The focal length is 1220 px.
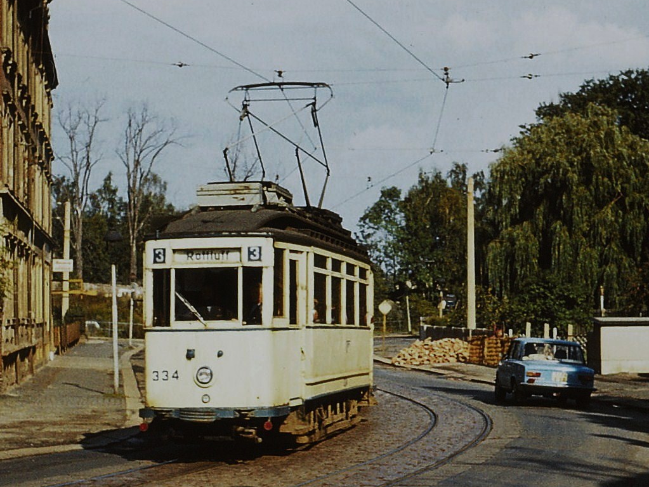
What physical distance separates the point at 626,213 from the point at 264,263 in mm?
37442

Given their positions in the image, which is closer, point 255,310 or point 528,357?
point 255,310

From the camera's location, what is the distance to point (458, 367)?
165 feet

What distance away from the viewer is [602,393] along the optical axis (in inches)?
1331

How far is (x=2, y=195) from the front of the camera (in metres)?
31.0

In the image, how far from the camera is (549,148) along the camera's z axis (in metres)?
53.3

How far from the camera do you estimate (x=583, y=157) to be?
171ft

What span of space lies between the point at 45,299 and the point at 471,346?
1822 cm

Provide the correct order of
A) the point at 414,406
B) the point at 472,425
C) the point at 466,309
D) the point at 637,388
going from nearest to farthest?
the point at 472,425, the point at 414,406, the point at 637,388, the point at 466,309

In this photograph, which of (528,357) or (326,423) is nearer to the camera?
(326,423)

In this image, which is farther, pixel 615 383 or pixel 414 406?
pixel 615 383

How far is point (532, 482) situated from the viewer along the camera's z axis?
1385 cm

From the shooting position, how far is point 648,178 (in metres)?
51.7

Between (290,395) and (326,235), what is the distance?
11.8 ft

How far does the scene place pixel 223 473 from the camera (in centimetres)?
1513

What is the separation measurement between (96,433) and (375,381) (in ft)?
63.7

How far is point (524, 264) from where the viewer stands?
2060 inches

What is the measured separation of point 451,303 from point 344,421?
48.8 meters

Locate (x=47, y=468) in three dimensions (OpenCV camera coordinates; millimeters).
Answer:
(-3546, 2887, 15548)

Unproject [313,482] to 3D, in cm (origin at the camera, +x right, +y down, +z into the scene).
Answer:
(-13, 276, 1405)

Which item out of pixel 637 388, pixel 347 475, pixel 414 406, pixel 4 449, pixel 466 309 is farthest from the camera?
pixel 466 309

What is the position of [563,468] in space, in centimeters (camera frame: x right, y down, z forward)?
(302, 284, 1534)

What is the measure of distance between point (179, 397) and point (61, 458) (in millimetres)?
2306
